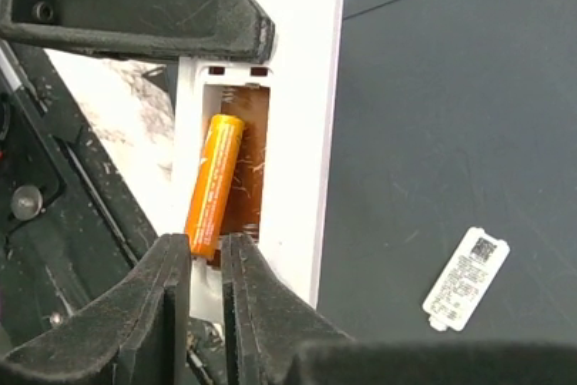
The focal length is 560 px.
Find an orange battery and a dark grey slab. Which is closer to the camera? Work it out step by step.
Orange battery: pixel (222, 137), depth ~ 16.0 cm
Dark grey slab: pixel (507, 106), depth ~ 32.5 cm
Comparison: 16.0 < 32.5
Closer to the camera: orange battery
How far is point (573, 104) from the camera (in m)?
0.31
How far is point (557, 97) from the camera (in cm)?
31.8
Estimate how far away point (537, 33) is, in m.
0.33
